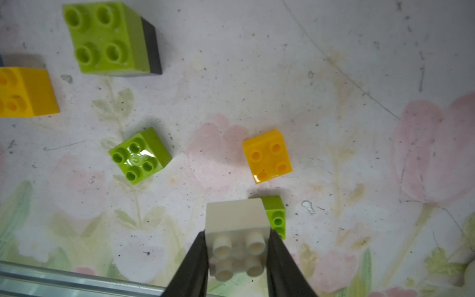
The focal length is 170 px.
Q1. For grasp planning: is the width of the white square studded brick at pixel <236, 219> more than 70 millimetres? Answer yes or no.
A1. no

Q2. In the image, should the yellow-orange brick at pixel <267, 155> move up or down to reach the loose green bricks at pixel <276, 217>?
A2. down

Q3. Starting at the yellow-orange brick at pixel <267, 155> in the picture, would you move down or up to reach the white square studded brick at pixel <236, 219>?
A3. down

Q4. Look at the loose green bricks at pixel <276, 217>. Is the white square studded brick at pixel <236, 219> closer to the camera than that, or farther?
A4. closer

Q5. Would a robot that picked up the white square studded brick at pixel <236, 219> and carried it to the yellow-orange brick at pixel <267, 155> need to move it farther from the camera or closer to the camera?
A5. farther

